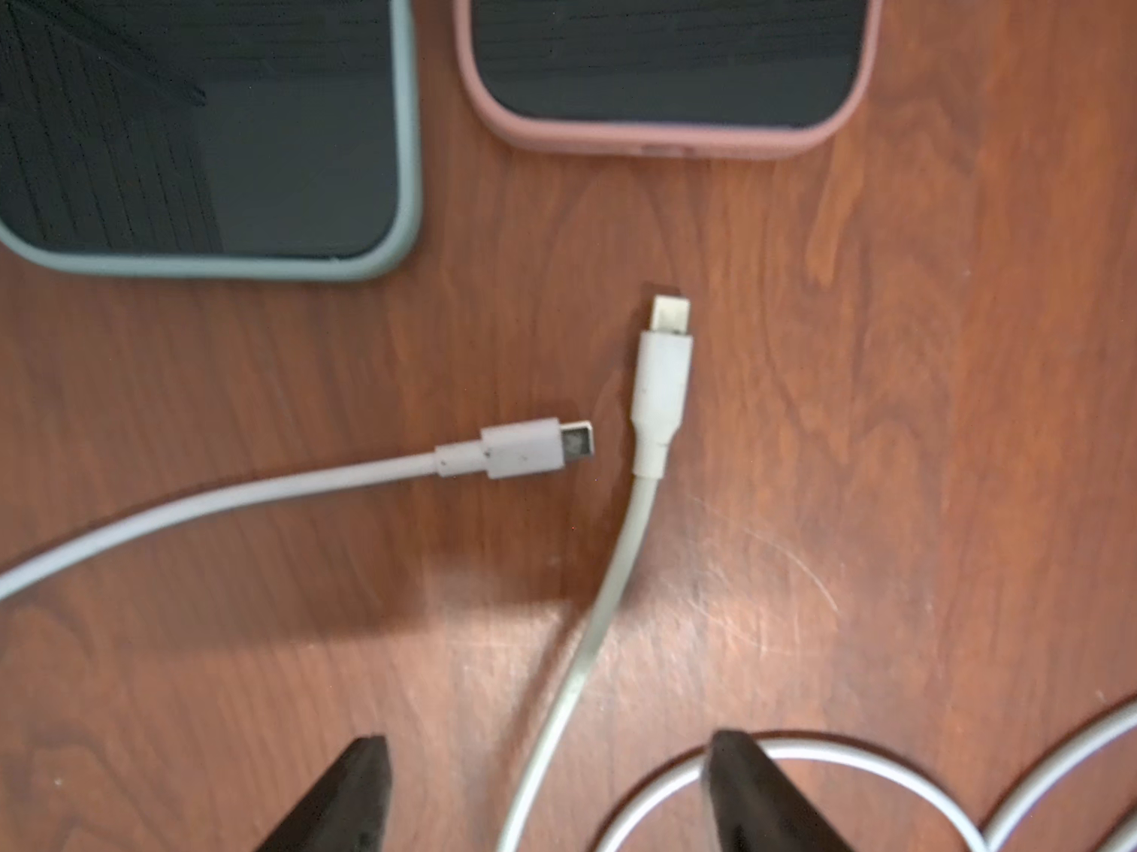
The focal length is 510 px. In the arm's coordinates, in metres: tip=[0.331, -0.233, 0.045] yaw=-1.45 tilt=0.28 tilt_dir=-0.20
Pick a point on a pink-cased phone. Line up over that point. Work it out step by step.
Pink-cased phone: at (664, 70)
Spot straight below the gripper: (548, 652)
Gap right in the picture: about 0.022 m
Gap up in the picture: about 0.115 m
Picture right, in the arm's axes = (cos(yaw), sin(yaw)) = (cos(-1.45), sin(-1.45)) = (0.121, -0.993)
Picture up, in the arm's axes = (-sin(yaw), cos(yaw)) = (0.993, 0.121)
Move = gap right * picture right + gap up * picture up = 0.022 * (0.121, -0.993) + 0.115 * (0.993, 0.121) = (0.117, -0.008) m
Goal = tip + move = (0.331, -0.233) + (0.117, -0.008) = (0.448, -0.241) m
Length of the move = sqrt(0.117^2 + (-0.008)^2) = 0.117 m
Lined up before the move (within 0.02 m)? 0.117 >= 0.02, so no
